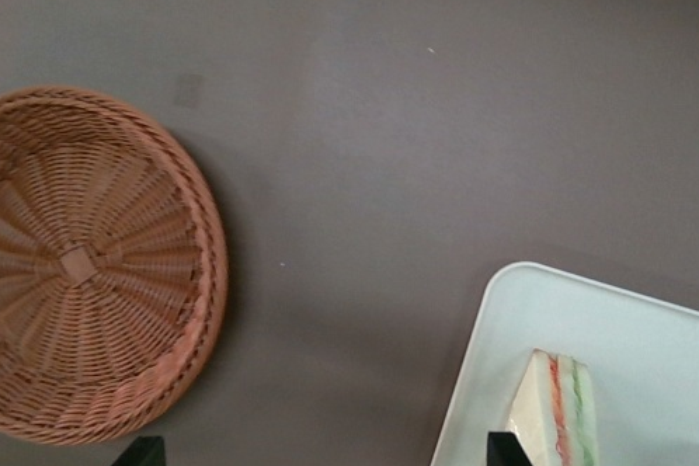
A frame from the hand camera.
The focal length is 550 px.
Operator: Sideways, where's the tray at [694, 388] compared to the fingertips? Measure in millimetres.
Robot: 284 millimetres right.
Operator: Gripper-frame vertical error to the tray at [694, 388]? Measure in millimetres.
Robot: 112 millimetres down.
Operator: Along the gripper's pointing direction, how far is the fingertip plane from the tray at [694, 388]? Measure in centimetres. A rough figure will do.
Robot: 26 centimetres.
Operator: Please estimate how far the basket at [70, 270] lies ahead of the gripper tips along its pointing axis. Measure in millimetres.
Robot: 322 millimetres.
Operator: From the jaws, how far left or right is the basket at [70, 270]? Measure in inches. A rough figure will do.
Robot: 10 inches left.
